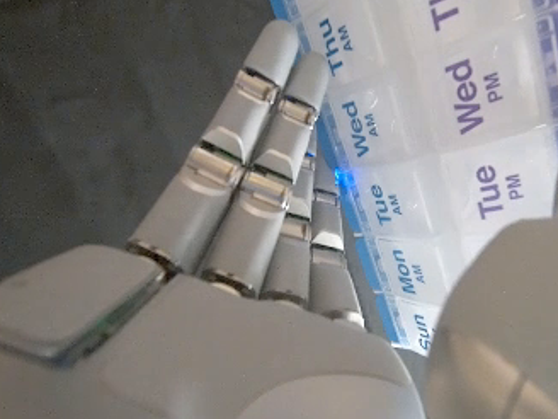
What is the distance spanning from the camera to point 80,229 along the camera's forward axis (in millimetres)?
447

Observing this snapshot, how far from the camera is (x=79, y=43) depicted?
1.373 feet

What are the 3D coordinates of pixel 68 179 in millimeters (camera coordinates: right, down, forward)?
(-215, -29, 435)

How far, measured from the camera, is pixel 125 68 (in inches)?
17.14

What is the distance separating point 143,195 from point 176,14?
190 mm

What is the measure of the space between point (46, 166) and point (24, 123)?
1.63 inches

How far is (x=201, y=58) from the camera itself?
18.07 inches

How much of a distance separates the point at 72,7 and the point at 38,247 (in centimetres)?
22.8

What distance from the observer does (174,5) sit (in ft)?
1.449

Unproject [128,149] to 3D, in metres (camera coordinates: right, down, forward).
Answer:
(-0.162, -0.062, 0.449)

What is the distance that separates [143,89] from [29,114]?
0.351 feet

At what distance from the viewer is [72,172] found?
0.435 meters

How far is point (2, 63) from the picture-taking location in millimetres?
403

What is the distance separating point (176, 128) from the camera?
0.462 metres

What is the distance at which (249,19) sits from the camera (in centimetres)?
47.0

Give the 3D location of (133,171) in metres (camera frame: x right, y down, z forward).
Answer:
(-0.159, -0.040, 0.454)
